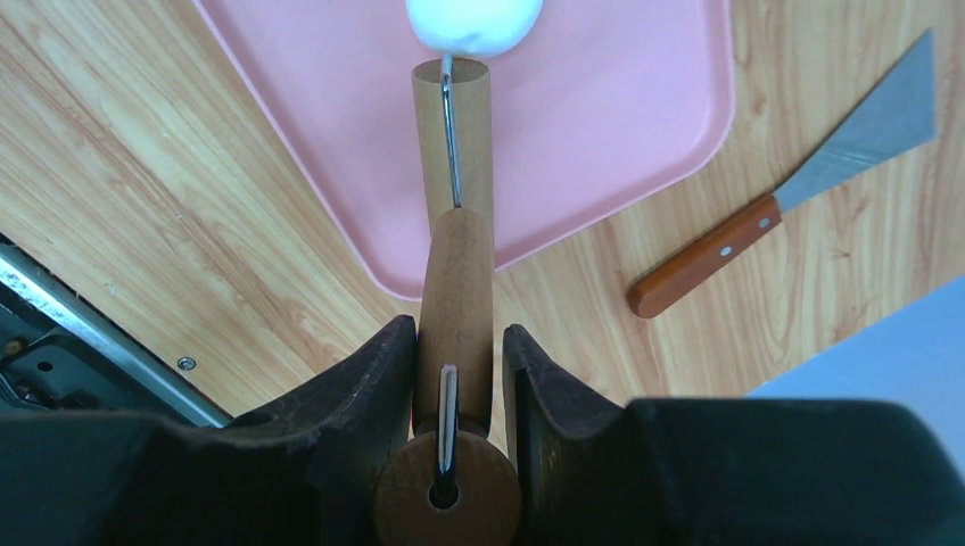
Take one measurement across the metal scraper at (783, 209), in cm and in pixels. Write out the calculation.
Actual size ≈ 21.7 cm
Edges: (675, 303), (934, 80)
Apparent size = √((934 - 675)² + (303 - 80)²) = 342 px
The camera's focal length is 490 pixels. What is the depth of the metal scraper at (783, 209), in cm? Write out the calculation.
Distance = focal length · actual size / apparent size = 490 · 21.7 / 342 = 31.1 cm
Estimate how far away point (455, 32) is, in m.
0.195
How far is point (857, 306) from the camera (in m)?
0.412
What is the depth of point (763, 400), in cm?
3.5
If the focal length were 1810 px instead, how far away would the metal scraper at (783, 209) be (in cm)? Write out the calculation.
Distance = focal length · actual size / apparent size = 1810 · 21.7 / 342 = 114.8 cm
